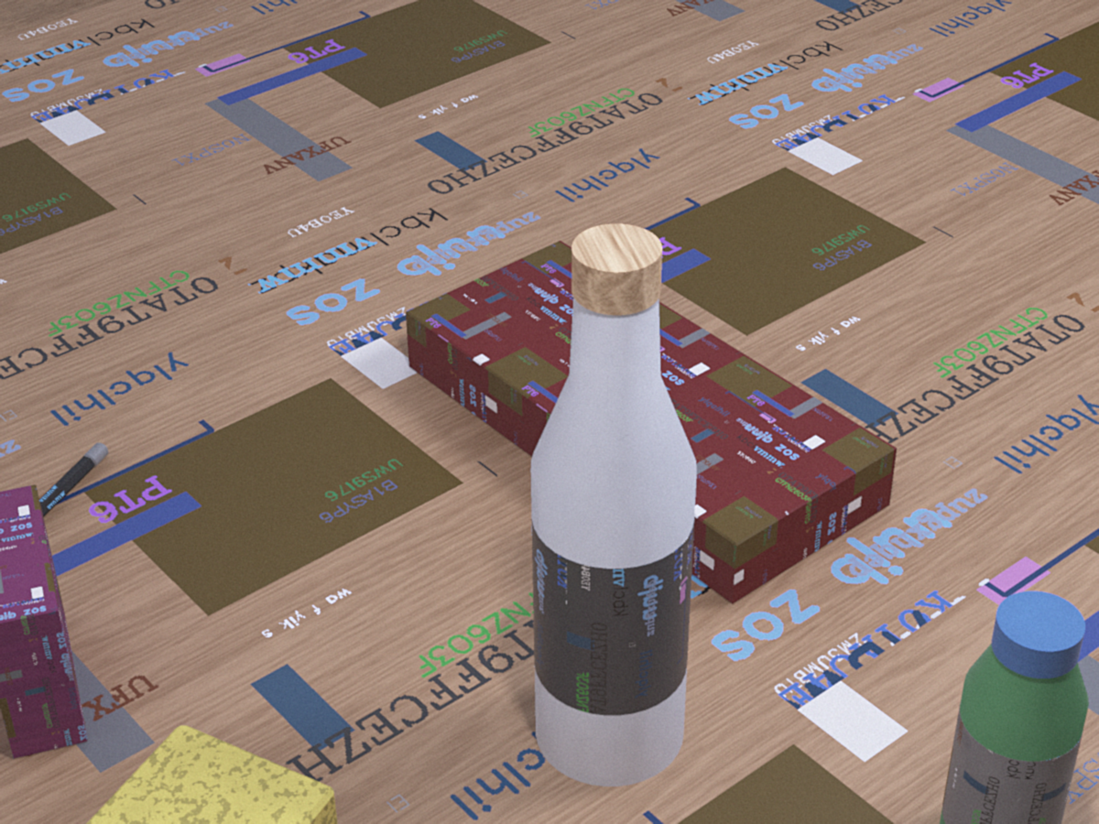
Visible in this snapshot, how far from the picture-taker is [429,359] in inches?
37.40

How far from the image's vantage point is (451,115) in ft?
3.88

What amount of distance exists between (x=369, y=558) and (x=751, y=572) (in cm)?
17.1

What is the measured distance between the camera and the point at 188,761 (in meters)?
0.71

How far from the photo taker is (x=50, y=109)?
1195 millimetres

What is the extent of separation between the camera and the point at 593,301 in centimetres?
62.8

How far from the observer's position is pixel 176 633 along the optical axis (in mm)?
817

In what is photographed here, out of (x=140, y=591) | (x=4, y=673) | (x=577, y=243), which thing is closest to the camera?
(x=577, y=243)

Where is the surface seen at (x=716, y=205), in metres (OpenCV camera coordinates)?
(0.096, -0.119, 1.095)

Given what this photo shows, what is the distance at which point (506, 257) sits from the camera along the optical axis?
3.455 ft

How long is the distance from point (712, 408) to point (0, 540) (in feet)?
1.07

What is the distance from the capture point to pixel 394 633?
0.82 metres

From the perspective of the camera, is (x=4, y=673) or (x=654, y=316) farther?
(x=4, y=673)

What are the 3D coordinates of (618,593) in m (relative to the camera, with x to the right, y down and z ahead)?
(0.025, 0.065, 0.684)

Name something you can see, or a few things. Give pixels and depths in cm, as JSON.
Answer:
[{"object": "box", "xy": [723, 401], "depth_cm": 88.7}]

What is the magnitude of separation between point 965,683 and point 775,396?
24.1cm

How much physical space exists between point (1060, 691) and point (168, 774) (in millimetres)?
323

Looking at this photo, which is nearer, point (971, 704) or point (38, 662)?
point (971, 704)
